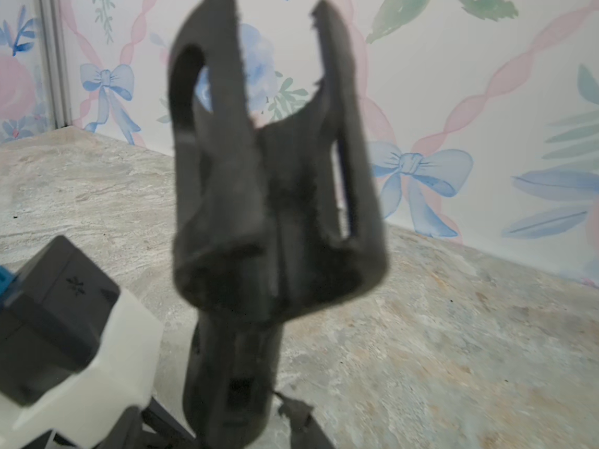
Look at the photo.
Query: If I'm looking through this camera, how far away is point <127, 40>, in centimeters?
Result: 58.9 centimeters
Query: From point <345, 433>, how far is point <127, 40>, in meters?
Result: 0.657 meters
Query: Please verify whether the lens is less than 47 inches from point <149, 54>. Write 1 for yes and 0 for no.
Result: 1
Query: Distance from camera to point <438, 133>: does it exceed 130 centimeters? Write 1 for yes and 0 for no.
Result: 0
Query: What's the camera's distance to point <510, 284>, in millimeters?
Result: 482 millimeters
